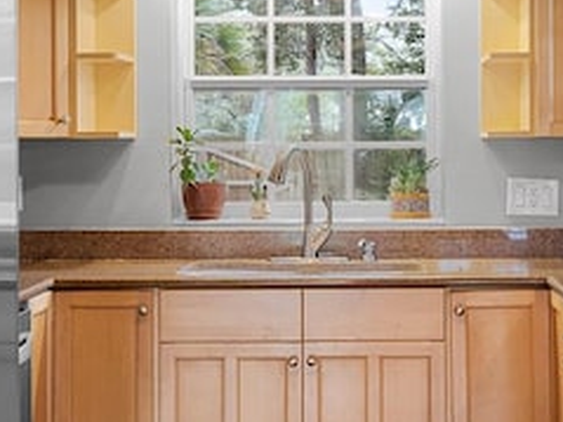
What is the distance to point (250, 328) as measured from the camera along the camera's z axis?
4025mm

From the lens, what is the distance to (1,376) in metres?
2.68

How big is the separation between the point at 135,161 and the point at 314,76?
2.25ft

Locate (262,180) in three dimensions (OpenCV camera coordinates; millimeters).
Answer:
(-64, -107, 4693)

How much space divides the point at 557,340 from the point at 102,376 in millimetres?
1338

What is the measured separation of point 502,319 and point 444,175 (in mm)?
806

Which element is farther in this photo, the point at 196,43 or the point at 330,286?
the point at 196,43

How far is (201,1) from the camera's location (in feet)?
15.4

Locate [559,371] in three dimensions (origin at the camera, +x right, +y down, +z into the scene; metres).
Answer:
(0.79, 0.46, 3.83)

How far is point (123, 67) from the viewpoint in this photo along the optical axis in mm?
4579

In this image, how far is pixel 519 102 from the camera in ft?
14.9

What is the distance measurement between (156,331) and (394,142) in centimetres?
116

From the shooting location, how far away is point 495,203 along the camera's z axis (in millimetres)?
4614

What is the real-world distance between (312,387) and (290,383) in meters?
0.06

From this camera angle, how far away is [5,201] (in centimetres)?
266

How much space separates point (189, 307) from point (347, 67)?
1.14m

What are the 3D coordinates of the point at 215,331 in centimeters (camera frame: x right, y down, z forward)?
(-19, 35, 404)

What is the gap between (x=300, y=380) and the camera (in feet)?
13.2

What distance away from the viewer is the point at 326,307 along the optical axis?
4.00 m
